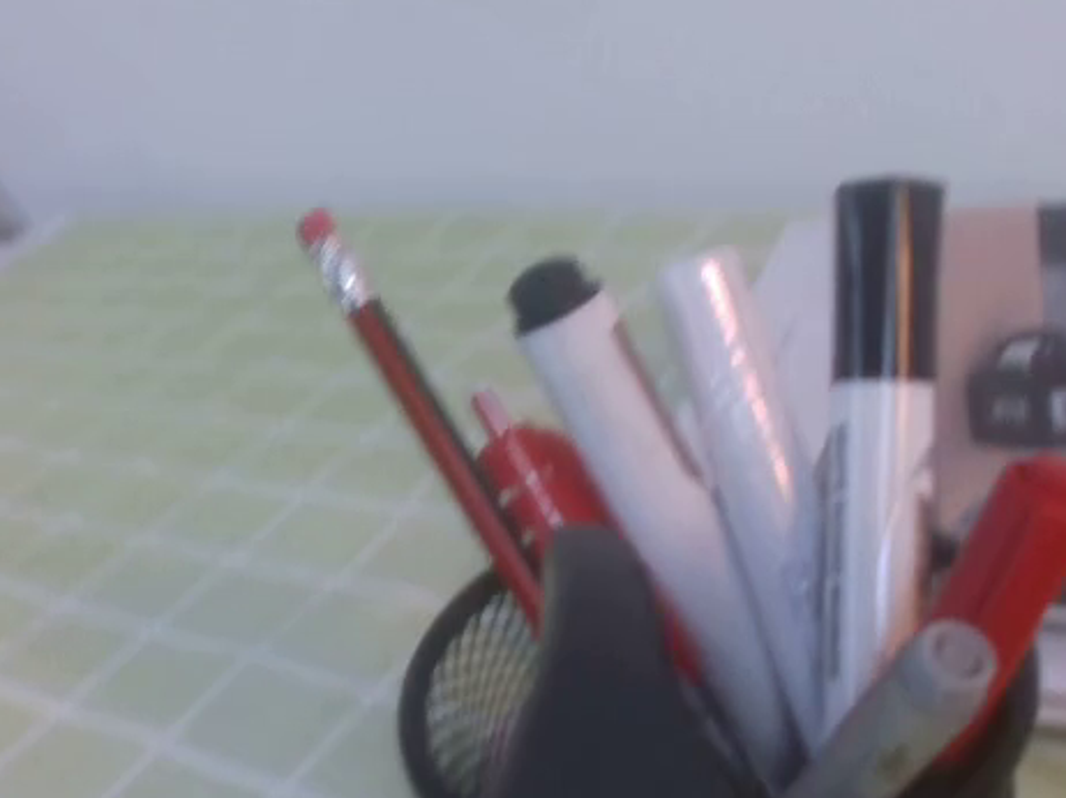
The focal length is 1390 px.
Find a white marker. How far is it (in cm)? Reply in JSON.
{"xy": [753, 446], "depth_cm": 22.7}
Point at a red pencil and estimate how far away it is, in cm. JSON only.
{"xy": [511, 561], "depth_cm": 23.5}
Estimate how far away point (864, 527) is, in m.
0.210
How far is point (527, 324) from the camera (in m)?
0.230
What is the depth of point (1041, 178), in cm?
54.4
